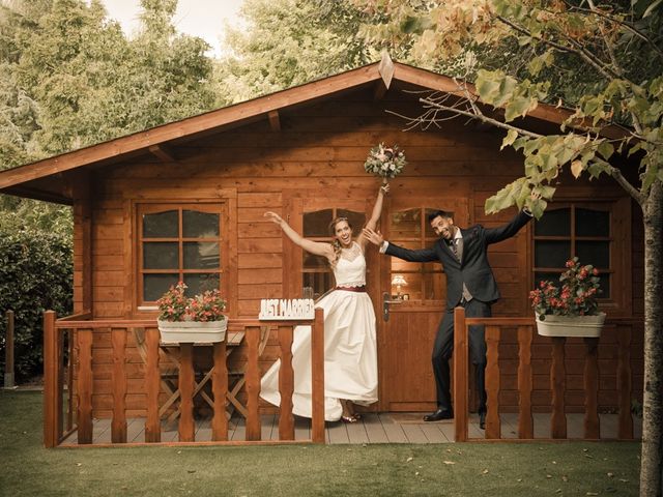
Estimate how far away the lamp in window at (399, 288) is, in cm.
734.0
